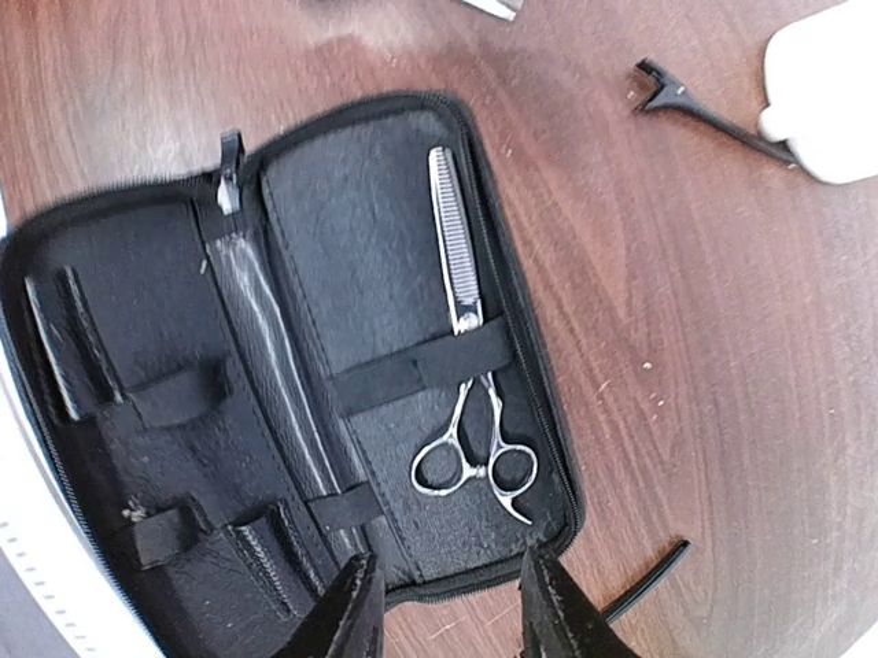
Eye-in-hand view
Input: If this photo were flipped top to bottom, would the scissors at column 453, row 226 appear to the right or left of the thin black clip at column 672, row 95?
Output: left
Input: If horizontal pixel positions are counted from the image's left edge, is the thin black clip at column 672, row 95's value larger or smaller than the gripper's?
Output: larger
